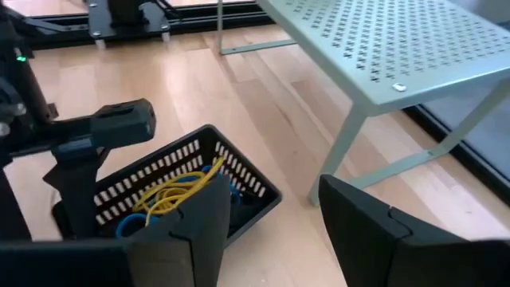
From the fingertips, how far forward (along the gripper axis) is the small black basket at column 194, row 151? Answer in cm.
=> 15.9 centimeters
left or right for the small black basket
=> left
